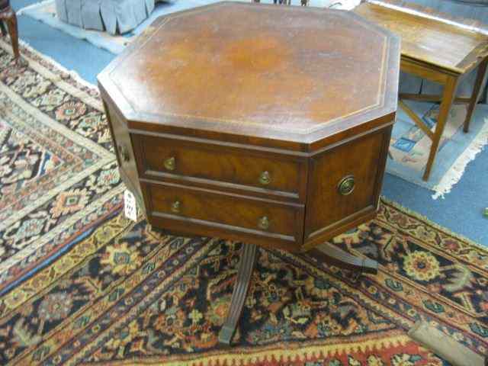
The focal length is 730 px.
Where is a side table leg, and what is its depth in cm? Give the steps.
Location: (441, 121)
Endpoints: (425, 180), (454, 76)
Apparent size = √((454 - 425)² + (180 - 76)²) = 108 px
Real size ≈ 31.6 cm
Distance = focal length × real size / apparent size = 730 × 31.6 / 108 = 213.6 cm
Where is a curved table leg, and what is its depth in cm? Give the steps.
Location: (239, 293)
Endpoints: (225, 344), (252, 244)
Apparent size = √((252 - 225)² + (344 - 244)²) = 104 px
Real size ≈ 27.8 cm
Distance = focal length × real size / apparent size = 730 × 27.8 / 104 = 195.1 cm
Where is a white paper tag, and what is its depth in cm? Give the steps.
Location: (130, 205)
Endpoints: (126, 189), (133, 220)
Apparent size = √((133 - 126)² + (220 - 189)²) = 32 px
Real size ≈ 8.2 cm
Distance = focal length × real size / apparent size = 730 × 8.2 / 32 = 187.1 cm
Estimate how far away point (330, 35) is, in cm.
181.6
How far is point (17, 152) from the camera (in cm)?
253.6
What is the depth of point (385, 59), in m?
1.713
